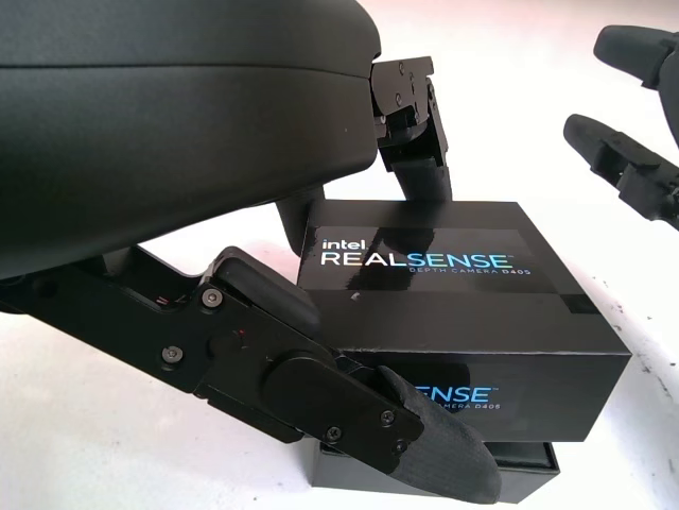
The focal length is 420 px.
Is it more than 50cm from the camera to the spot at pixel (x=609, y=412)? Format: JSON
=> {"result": false}
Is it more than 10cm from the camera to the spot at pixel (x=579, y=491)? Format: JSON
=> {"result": true}
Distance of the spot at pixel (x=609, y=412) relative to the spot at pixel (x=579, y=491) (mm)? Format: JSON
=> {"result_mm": 51}
